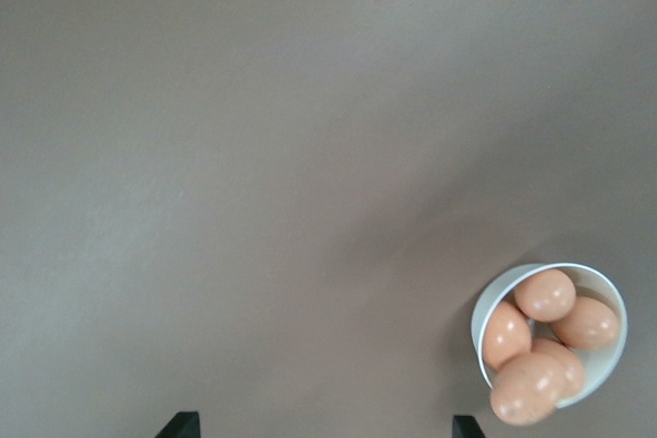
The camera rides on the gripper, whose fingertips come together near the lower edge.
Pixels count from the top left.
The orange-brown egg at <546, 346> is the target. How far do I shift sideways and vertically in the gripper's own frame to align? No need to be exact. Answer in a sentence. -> The sideways and vertical offset from the gripper's axis to the orange-brown egg at <546, 346> is 0.16 metres to the right and 0.02 metres down.
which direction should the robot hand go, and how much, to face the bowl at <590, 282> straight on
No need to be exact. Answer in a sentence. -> You point straight at the bowl at <590, 282> after moving 0.19 metres to the right and 0.03 metres up.
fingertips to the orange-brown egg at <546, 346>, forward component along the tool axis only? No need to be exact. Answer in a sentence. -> Measured along the approach axis, the fingertips are short of the orange-brown egg at <546, 346> by 0.17 metres.
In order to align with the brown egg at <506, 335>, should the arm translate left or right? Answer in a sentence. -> To line up with the brown egg at <506, 335>, the gripper must shift right.
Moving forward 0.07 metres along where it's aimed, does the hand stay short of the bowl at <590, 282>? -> yes
